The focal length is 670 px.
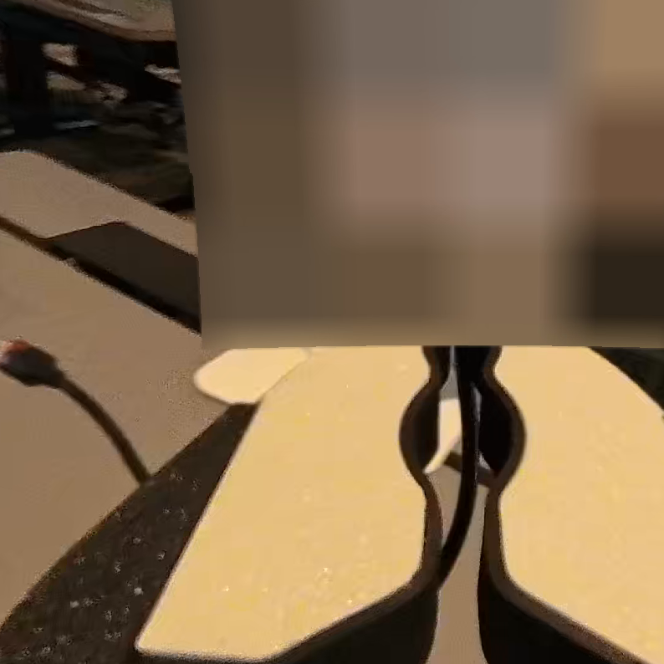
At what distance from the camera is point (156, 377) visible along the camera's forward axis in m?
0.61

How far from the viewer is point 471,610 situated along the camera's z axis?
1.372ft

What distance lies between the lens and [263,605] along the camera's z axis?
7.0cm

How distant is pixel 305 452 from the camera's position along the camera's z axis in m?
0.09

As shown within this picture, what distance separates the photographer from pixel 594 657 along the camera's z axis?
61mm

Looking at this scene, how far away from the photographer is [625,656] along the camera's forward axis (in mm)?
60

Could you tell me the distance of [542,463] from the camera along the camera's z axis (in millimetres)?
83

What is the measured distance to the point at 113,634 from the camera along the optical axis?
0.231 feet
